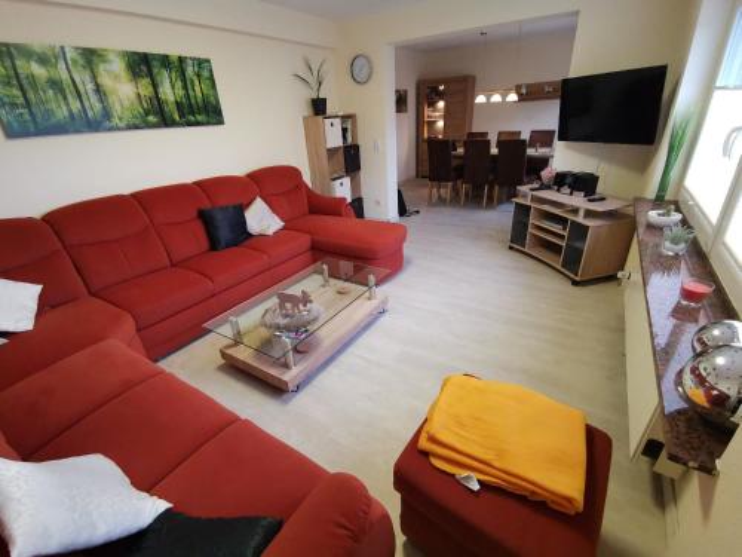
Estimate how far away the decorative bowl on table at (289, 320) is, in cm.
198.8
